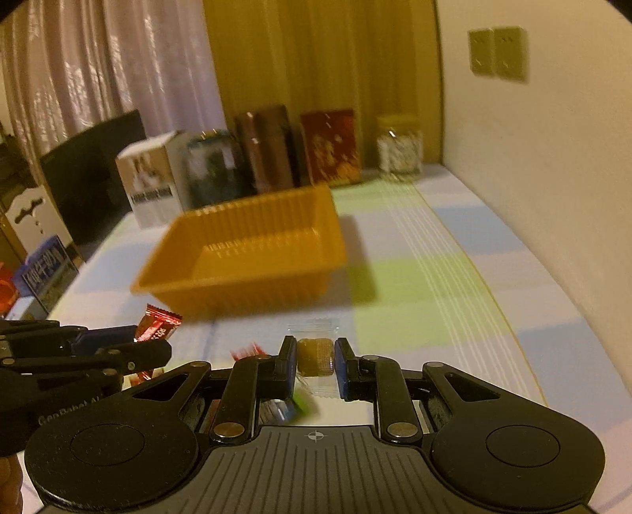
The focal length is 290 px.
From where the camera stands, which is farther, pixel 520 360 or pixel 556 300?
pixel 556 300

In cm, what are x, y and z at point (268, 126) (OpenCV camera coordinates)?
(-9.2, -28.5, 51.7)

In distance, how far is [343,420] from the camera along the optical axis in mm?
235

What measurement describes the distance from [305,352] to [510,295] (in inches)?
12.14

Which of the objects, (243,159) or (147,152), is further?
(243,159)

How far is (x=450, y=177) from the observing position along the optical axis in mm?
594

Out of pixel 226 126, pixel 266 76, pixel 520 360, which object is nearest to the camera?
pixel 520 360

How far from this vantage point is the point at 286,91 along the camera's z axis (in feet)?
1.811

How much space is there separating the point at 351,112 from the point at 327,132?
0.062 m

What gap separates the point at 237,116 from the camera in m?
0.519

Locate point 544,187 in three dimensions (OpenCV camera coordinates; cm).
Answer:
(32.6, -12.3, 31.6)

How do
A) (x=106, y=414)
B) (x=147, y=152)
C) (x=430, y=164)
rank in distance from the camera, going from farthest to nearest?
(x=430, y=164) → (x=147, y=152) → (x=106, y=414)

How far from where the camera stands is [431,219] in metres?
0.470

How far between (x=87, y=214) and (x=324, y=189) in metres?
0.842

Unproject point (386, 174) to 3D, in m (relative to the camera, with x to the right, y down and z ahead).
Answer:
(0.152, -0.212, 0.597)

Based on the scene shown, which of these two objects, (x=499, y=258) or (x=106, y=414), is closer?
(x=106, y=414)

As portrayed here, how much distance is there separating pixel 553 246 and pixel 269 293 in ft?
1.301

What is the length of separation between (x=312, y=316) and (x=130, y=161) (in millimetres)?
501

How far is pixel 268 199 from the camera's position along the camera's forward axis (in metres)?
0.464

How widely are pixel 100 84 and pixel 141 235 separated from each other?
1300 millimetres

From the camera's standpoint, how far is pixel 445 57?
48.0 cm

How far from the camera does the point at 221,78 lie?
0.521 meters

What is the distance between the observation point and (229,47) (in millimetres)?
476
